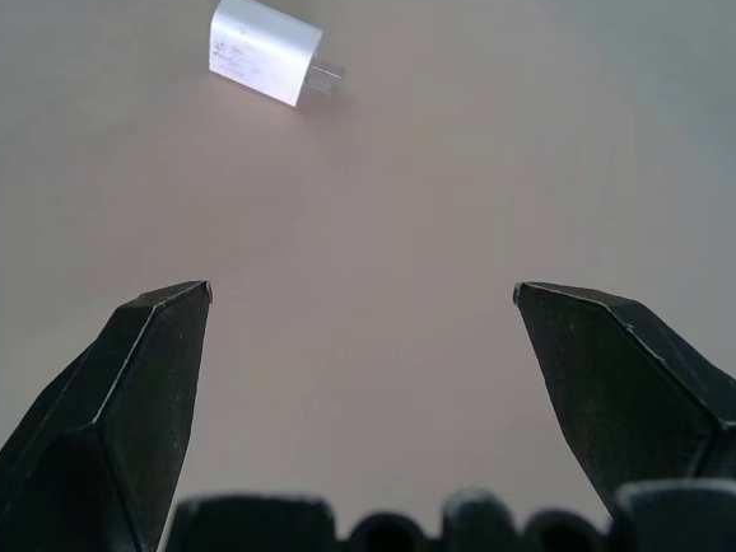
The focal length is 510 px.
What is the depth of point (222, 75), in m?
0.244
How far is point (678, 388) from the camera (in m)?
0.062
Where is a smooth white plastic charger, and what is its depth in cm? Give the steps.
Pixel: (264, 48)
Opposite edges: (258, 91), (290, 17)
Size in the image = √((290 - 258)² + (91 - 17)²) = 81 px
True size ≈ 3.8 cm
Distance = focal length · true size / size in the image = 510 · 3.8 / 81 = 23.9 cm
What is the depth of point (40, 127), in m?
0.212
